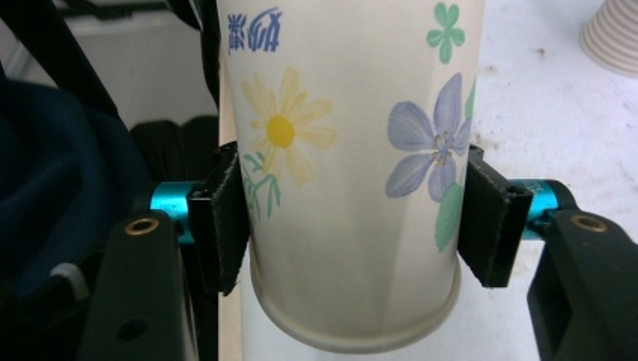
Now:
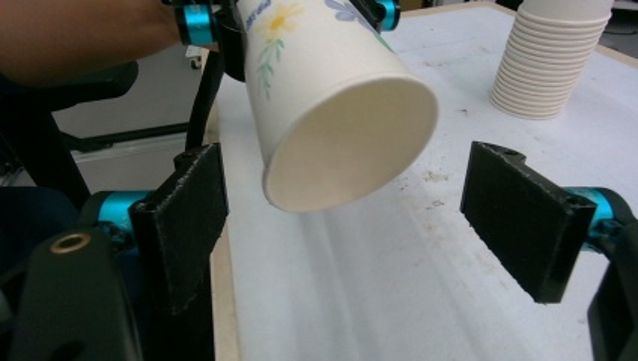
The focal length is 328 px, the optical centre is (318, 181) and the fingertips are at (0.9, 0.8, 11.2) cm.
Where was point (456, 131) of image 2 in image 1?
[524, 81]
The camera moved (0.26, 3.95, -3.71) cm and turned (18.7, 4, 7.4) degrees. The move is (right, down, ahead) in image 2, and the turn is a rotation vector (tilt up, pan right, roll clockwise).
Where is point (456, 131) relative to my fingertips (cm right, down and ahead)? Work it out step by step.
Match in image 1: (524, 81)
Lens distortion: small
Corrected for the turn = (524, 81) rotated by (-18.7, -4, -7.4) degrees = (477, 171)
Parallax in y = 171 − 131 = 40 px
Pixels from centre = 171 − 181 = -10 px
Depth = (focal length × move down − pixels from centre × move ahead) / parallax = (328 × 3.95 − (-10) × (-3.71)) / 40 = (1295.6 − 37.1) / 40 = 1258.5 / 40 = 31.5 cm
Right of the camera = (x − centre x) × depth / focal length = (456 − 318) × 31.5 / 328 = 13.3 cm
Down from the camera = (y − centre y) × depth / focal length = (131 − 181) × 31.5 / 328 = -4.8 cm
From the fingertips = (right, down, depth) − fingertips = (13.3, -4.8, 31.5) − (0.9, 0.8, 11.2) = (12.4, -5.6, 20.3) cm
Would the fingertips close on that exact spot? no
